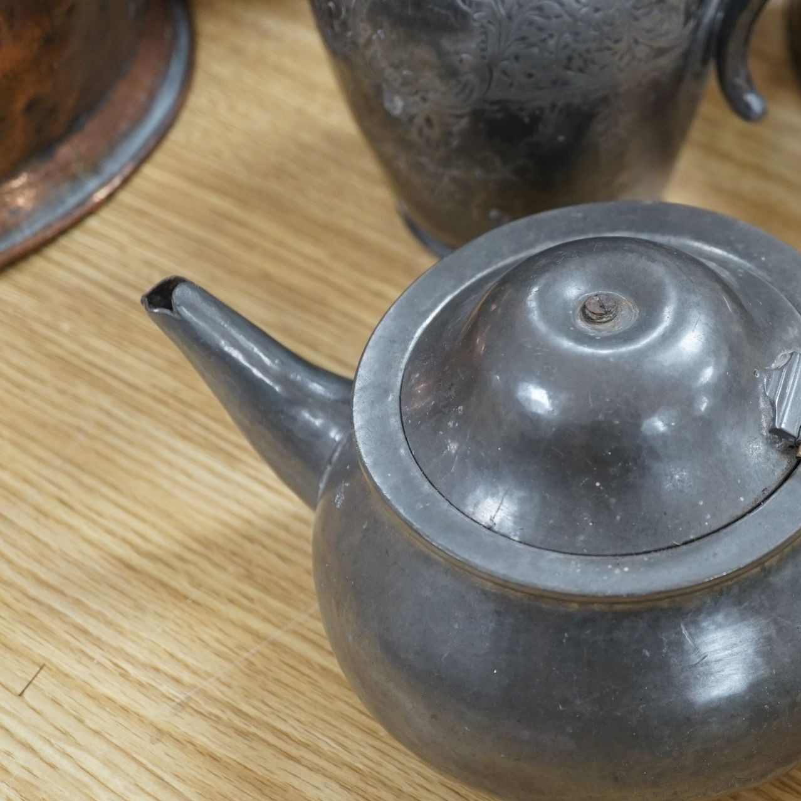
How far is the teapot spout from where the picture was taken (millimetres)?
481
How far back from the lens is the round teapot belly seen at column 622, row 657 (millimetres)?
425
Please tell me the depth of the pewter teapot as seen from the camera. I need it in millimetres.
428
